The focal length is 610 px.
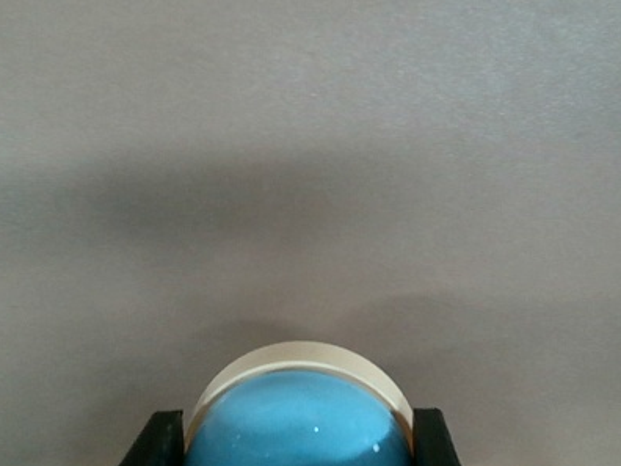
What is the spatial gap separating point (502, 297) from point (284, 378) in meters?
0.10

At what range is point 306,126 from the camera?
0.20 metres

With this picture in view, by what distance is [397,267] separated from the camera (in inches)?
8.04

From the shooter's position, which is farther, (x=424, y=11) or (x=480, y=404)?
(x=480, y=404)

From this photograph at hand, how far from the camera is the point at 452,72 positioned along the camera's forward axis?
19.3cm

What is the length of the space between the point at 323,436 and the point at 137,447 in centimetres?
4.2

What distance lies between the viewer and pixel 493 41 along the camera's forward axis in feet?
0.62

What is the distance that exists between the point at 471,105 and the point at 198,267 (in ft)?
0.34

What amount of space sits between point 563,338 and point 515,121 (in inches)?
3.00

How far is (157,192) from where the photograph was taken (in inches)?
8.01

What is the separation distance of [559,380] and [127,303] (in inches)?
5.95

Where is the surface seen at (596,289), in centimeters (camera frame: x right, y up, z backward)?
(9.7, -1.9, -20.2)

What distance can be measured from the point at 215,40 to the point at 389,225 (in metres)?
0.08

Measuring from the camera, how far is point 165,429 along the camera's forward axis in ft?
0.48

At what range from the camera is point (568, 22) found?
7.42 inches

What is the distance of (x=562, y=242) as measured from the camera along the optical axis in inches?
7.89

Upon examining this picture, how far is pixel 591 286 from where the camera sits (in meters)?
0.20

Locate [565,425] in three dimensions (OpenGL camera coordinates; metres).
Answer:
(0.090, -0.068, -0.211)

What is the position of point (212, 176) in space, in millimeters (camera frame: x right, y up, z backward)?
(-32, 19, -202)
